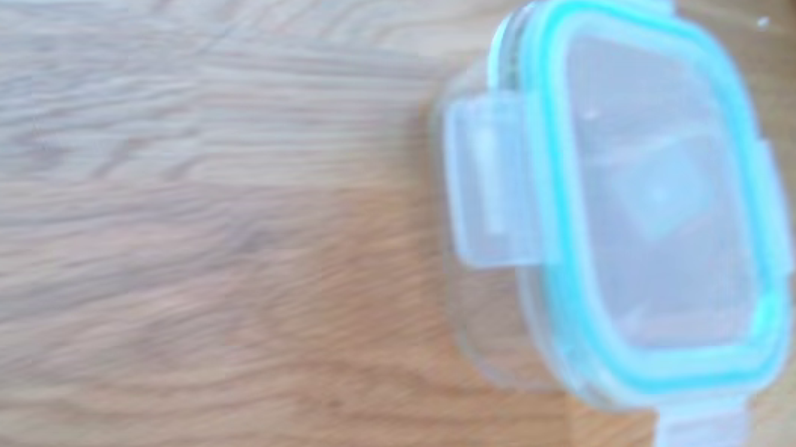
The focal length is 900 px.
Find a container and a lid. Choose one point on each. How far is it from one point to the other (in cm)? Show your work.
Container: pixel (499, 337), depth ≈ 29.3 cm
Lid: pixel (654, 219), depth ≈ 29.9 cm
Offset in the image plane ≈ 6.4 cm
Depth offset = 29.9 − 29.3 = 0.6 cm
Distance = √(offset in the image plane² + depth offset²) = √(6.4² + 0.6²) = 6.4 cm
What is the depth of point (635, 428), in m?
0.350
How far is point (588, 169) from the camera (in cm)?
28.7
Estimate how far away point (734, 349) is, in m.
0.295
